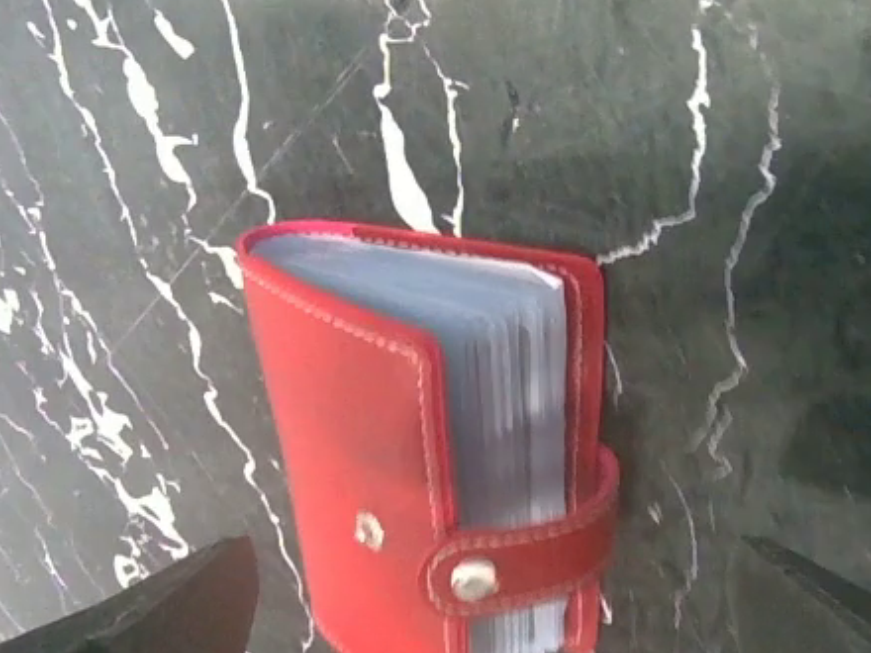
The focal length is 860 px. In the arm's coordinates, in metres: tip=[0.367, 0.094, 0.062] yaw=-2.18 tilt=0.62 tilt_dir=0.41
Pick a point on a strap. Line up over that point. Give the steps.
Strap: pixel (497, 572)
Where the gripper would land: (515, 487)
Gap right in the picture ≈ 0.003 m
Gap up in the picture ≈ -0.011 m
Picture right, in the arm's axes = (cos(yaw), sin(yaw)) = (cos(-2.18), sin(-2.18)) = (-0.572, -0.820)
Picture up, in the arm's axes = (-sin(yaw), cos(yaw)) = (0.820, -0.572)
Move = gap right × picture right + gap up × picture up = 0.003 × (-0.572, -0.820) + (-0.011) × (0.820, -0.572) = (-0.011, 0.004) m
Goal = tip + move = (0.367, 0.094) + (-0.011, 0.004) = (0.356, 0.098) m
Distance to move = √((-0.011)² + 0.004²) = 0.012 m
Already lined up (within 0.02 m)? 0.012 < 0.02, so yes
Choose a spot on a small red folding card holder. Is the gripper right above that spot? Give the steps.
Small red folding card holder: pixel (404, 572)
Where the gripper would land: (515, 487)
Gap right in the picture ≈ -0.020 m
Gap up in the picture ≈ -0.021 m
Picture right, in the arm's axes = (cos(yaw), sin(yaw)) = (cos(-2.18), sin(-2.18)) = (-0.572, -0.820)
Picture up, in the arm's axes = (-sin(yaw), cos(yaw)) = (0.820, -0.572)
Move = gap right × picture right + gap up × picture up = -0.020 × (-0.572, -0.820) + (-0.021) × (0.820, -0.572) = (-0.006, 0.028) m
Goal = tip + move = (0.367, 0.094) + (-0.006, 0.028) = (0.361, 0.122) m
Distance to move = √((-0.006)² + 0.028²) = 0.029 m
Lined up (within 0.02 m)? 0.029 ≥ 0.02, so no
